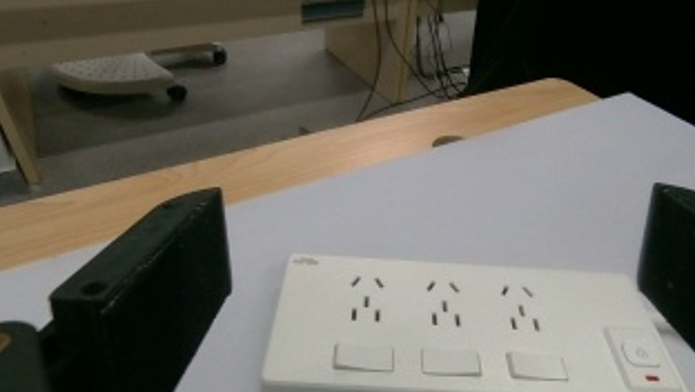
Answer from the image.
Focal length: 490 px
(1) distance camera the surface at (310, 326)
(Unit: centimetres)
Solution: 25.6cm.
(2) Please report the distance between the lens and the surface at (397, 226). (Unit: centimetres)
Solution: 35.4cm.
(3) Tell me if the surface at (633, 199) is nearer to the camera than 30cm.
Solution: No.
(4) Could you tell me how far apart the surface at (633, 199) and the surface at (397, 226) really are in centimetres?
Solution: 20.7cm.
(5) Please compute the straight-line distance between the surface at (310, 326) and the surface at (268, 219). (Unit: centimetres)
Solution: 11.8cm.
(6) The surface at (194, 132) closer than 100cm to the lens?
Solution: No.
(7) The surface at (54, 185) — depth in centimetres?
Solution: 136.4cm.
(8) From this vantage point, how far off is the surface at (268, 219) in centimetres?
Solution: 35.5cm.
